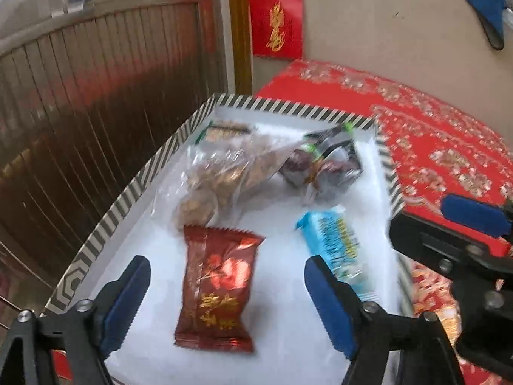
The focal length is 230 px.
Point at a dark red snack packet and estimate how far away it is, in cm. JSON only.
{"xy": [218, 289], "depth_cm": 12.4}
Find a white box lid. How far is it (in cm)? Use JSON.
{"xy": [139, 183], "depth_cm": 18.9}
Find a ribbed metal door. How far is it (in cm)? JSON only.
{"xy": [59, 119], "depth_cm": 26.9}
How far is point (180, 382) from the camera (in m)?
0.11
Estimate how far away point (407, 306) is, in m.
0.10
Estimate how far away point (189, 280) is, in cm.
12.8
